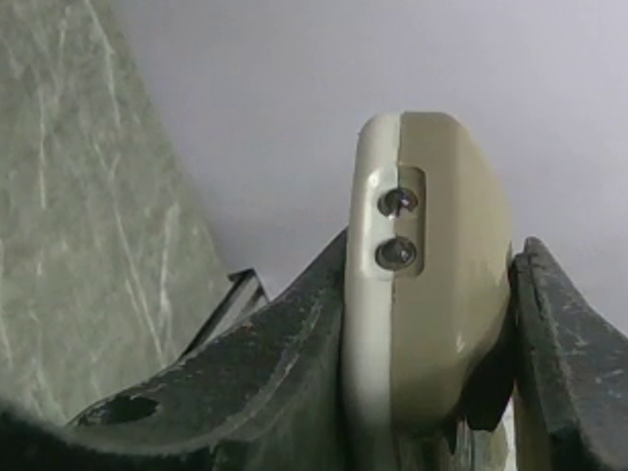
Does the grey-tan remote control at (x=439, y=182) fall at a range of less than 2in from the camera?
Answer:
no
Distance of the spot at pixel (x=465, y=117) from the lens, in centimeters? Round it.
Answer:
71cm or so.
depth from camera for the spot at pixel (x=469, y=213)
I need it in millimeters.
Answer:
About 113mm from the camera.
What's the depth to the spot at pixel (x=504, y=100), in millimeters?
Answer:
700mm or so.
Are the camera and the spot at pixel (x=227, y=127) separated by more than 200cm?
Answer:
no
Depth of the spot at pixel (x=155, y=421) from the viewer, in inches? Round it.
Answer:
Roughly 3in from the viewpoint.
